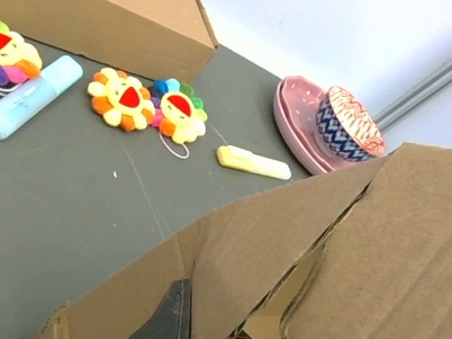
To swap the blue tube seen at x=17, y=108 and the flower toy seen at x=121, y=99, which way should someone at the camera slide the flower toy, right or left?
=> Left
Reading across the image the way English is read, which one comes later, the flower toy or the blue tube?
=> The flower toy
